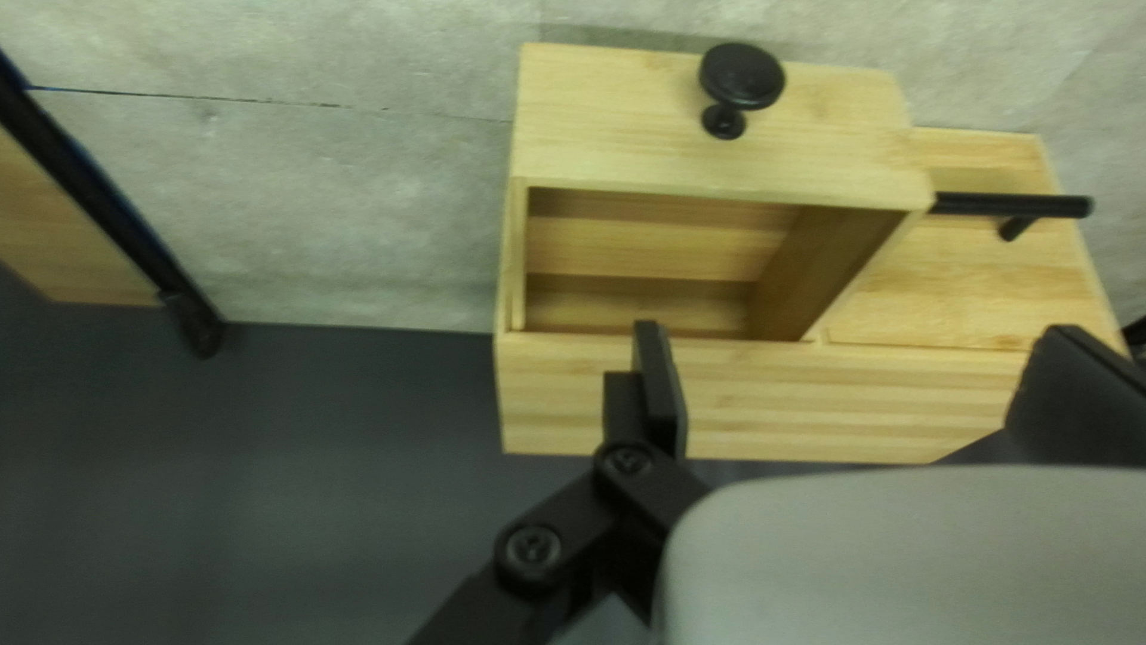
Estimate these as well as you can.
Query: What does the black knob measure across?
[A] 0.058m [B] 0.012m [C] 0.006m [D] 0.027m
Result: [D] 0.027m
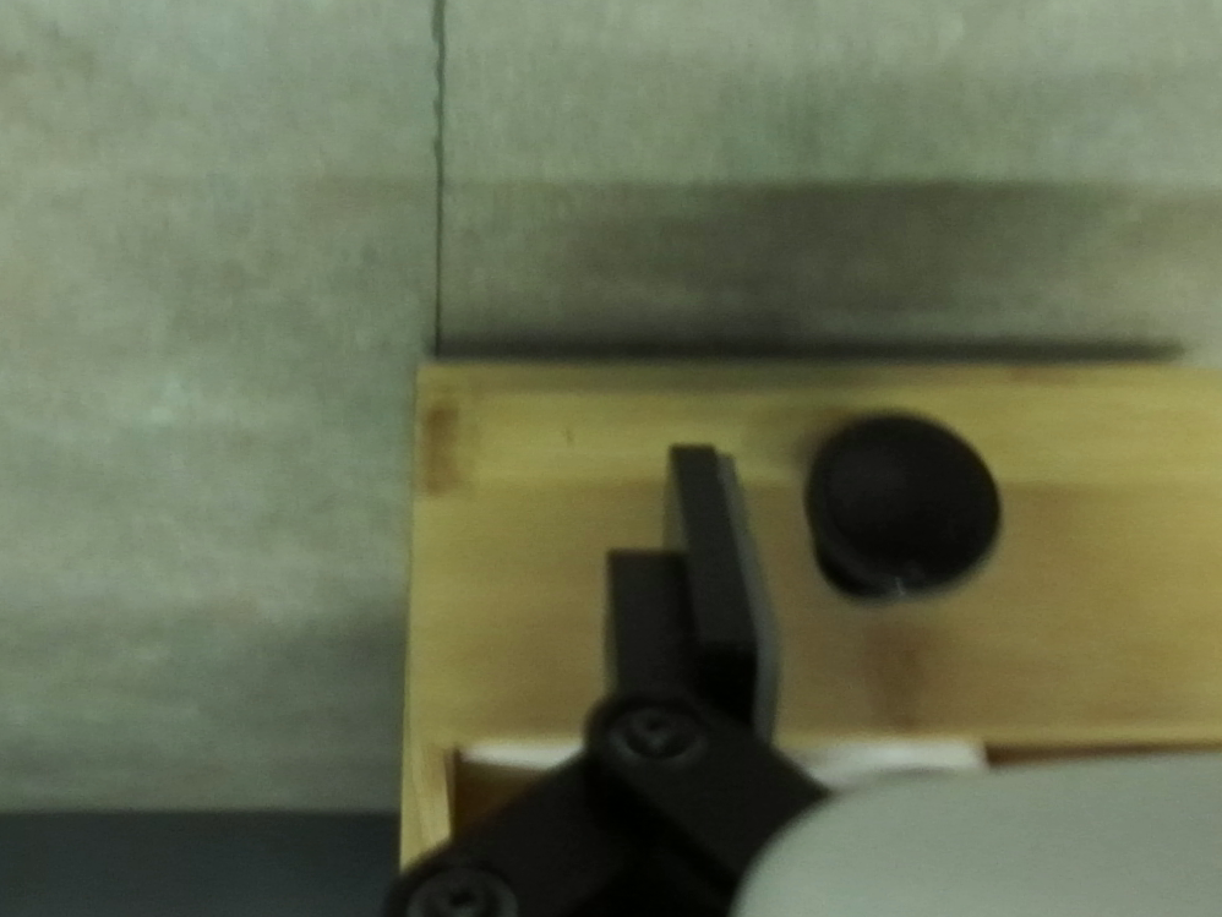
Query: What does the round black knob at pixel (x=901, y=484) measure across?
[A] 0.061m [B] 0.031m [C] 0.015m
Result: [B] 0.031m
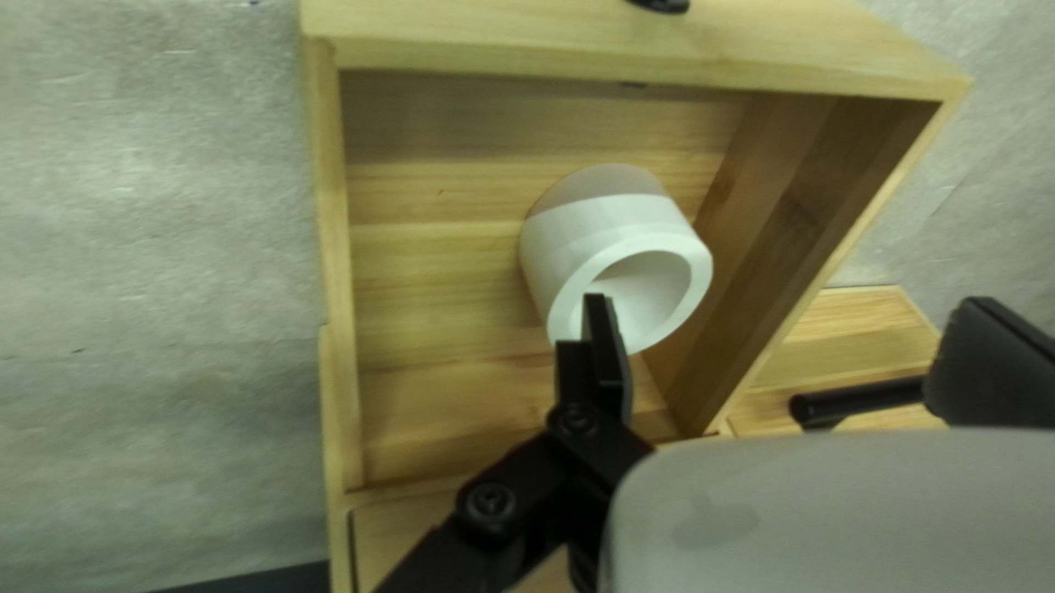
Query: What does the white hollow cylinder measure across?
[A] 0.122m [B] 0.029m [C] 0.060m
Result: [C] 0.060m
